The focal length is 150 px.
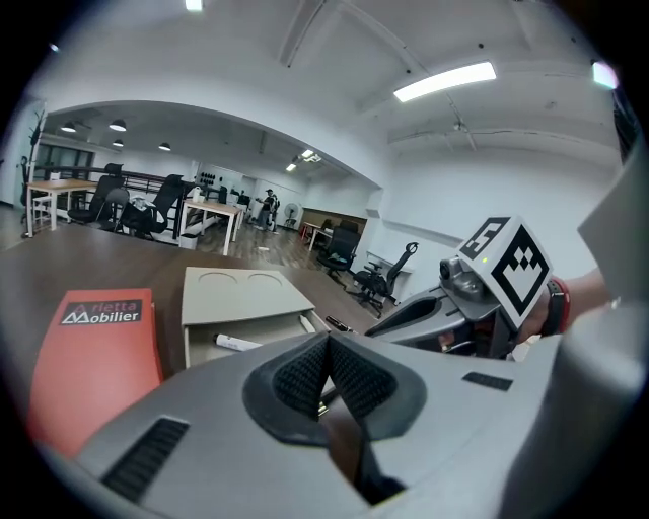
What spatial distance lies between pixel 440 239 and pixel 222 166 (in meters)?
6.225

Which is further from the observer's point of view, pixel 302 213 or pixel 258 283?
pixel 302 213

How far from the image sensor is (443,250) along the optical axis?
2002 millimetres

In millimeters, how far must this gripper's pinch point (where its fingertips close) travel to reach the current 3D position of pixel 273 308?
189

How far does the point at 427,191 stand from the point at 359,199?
5.912 ft

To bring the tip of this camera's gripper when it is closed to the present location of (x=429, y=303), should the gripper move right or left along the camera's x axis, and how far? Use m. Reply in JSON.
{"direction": "right", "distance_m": 0.111}

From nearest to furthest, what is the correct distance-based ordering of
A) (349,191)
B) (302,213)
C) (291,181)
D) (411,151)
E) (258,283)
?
(258,283) → (411,151) → (349,191) → (291,181) → (302,213)

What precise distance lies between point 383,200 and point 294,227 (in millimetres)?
3594

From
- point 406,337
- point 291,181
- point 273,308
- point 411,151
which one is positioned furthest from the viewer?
point 291,181

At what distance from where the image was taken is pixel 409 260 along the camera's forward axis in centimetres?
248.7

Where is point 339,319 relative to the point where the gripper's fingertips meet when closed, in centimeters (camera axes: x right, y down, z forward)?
(3.1, 10.9, 27.5)

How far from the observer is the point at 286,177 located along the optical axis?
195.02 inches

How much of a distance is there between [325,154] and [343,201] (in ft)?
7.019

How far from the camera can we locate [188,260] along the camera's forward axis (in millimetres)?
375

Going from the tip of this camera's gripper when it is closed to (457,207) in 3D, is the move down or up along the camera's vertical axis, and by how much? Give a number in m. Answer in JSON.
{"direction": "up", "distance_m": 0.803}

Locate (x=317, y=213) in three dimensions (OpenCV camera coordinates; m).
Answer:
(-0.234, -1.584, 5.253)

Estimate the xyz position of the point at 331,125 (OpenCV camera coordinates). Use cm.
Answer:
(10.6, -216.2, 201.5)

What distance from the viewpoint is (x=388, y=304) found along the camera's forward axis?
2470 mm

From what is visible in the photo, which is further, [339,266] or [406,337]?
[339,266]

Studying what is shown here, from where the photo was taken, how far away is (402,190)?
2.626 m

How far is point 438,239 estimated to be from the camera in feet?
6.839

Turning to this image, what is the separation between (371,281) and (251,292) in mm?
1772

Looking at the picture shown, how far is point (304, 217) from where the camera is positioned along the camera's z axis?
5.744 metres

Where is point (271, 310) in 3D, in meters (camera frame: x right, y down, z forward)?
(-0.095, 0.094, 0.256)

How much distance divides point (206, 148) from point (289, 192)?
10.756 ft

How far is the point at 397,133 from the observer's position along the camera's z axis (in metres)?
2.293

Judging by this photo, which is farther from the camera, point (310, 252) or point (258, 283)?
point (310, 252)
